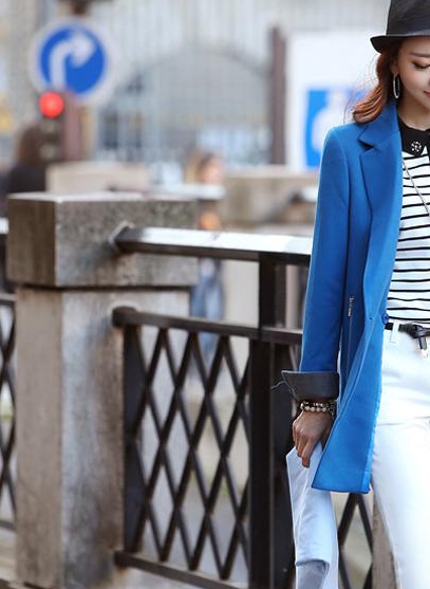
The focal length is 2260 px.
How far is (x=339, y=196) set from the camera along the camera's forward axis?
4.64m

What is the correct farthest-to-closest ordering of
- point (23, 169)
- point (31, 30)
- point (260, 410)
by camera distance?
1. point (31, 30)
2. point (23, 169)
3. point (260, 410)

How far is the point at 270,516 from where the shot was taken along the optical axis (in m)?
6.23

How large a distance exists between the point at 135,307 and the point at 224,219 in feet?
23.2

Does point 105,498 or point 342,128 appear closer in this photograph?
point 342,128

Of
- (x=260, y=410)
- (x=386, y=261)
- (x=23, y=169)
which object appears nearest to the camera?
(x=386, y=261)

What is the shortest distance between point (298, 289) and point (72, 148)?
440cm

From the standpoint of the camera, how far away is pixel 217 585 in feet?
21.5

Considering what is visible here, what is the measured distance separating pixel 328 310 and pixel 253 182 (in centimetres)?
905

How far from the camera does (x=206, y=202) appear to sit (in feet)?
51.1

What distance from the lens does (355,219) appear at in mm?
4638

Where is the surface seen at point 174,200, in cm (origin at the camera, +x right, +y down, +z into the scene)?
(-13, -29, 710)

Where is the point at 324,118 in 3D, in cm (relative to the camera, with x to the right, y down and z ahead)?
(69, -110, 1421)

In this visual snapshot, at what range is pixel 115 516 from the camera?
285 inches

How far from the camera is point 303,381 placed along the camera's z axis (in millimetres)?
4720

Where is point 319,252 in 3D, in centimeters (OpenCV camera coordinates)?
(22, -9, 467)

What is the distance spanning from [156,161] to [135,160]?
29 cm

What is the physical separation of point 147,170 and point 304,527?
21.8 metres

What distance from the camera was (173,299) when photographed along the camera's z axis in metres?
7.28

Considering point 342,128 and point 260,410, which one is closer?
point 342,128

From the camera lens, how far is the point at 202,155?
20913 millimetres

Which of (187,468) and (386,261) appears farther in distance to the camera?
(187,468)

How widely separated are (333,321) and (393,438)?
277mm
